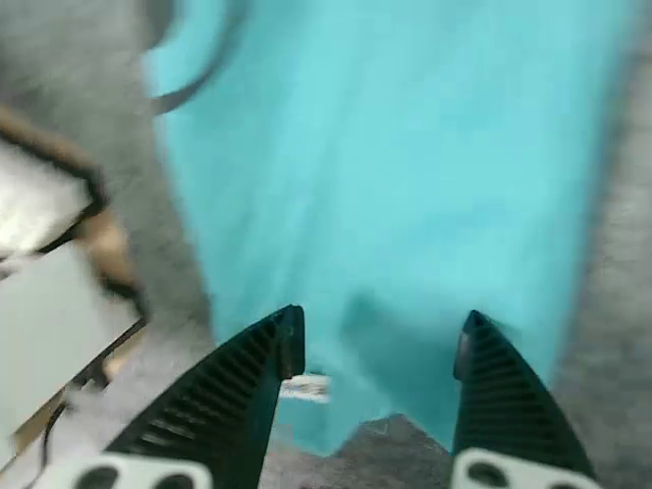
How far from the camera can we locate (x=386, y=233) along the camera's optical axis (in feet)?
0.491

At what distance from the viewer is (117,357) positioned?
0.222 m

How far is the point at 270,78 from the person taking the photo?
5.44 inches

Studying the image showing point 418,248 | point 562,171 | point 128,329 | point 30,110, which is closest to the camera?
point 562,171

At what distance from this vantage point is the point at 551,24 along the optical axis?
0.111m

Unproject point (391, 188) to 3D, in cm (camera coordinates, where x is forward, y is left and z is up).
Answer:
(14.2, -1.7, 1.7)

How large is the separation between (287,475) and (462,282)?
14.5cm

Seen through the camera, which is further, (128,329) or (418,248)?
(128,329)

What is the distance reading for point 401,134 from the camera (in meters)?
0.134

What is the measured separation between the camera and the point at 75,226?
195 millimetres

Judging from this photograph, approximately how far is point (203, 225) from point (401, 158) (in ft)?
0.260

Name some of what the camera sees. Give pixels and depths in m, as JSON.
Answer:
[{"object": "teal shirt", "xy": [387, 183], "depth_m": 0.142}]

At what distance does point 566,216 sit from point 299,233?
3.30 inches

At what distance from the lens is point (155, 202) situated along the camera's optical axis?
0.173m

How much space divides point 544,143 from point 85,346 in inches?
6.94

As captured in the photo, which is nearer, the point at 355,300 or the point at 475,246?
the point at 475,246

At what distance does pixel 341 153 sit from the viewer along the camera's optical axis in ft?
0.466

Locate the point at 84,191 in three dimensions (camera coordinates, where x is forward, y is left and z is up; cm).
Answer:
(18.0, 9.8, 2.1)
